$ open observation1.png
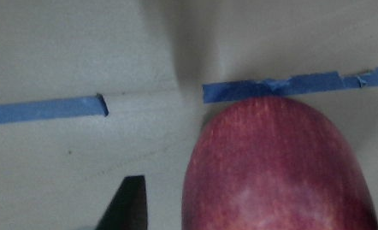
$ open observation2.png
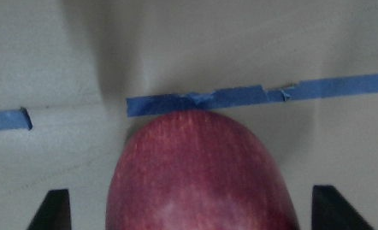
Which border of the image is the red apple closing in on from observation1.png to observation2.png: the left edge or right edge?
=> Left edge
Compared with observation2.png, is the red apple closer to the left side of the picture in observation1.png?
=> No
